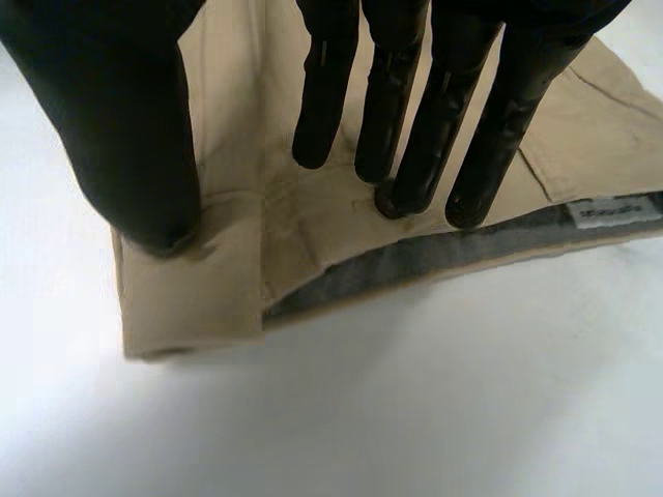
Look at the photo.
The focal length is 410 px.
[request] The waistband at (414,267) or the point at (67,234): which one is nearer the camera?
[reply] The point at (67,234).
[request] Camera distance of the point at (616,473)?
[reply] Approx. 15.7 cm.
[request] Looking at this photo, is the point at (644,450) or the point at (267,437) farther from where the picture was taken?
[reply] The point at (644,450).
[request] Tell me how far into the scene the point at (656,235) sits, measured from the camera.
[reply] Approx. 24.0 cm.
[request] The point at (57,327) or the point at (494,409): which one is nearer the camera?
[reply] The point at (57,327).
